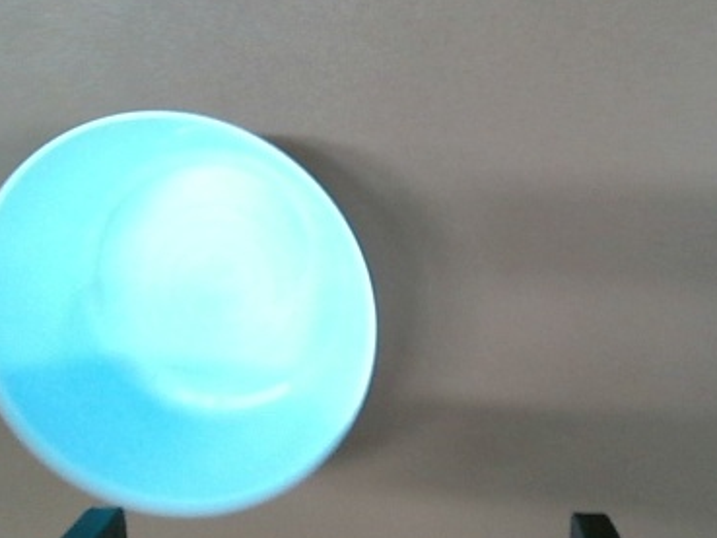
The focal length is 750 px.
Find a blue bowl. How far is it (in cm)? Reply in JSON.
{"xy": [170, 302], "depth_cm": 26.4}
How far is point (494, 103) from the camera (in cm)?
25.0
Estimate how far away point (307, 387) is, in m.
0.26
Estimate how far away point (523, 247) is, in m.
0.26
